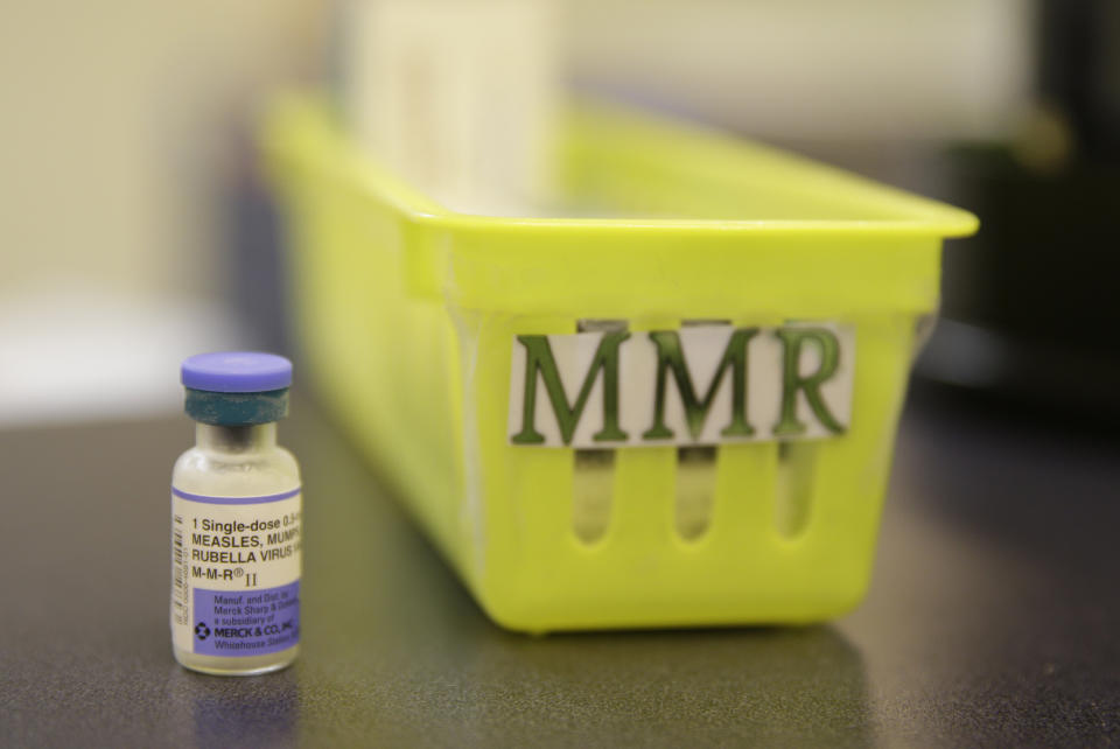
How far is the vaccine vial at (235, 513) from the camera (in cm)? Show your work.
Opposite edges: (235, 352), (235, 675)
Physical size ≈ 4.1 cm
Apparent size = 675 − 352 = 323 px
Focal length ≈ 2360 px
Distance from the camera = focal length × physical size / apparent size = 2360 × 4.1 / 323 = 30.0 cm
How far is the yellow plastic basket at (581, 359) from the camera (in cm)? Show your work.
Opposite edges: (285, 221), (975, 221)
Physical size ≈ 9.3 cm
Apparent size = 975 − 285 = 690 px
Distance from the camera = focal length × physical size / apparent size = 2360 × 9.3 / 690 = 31.8 cm
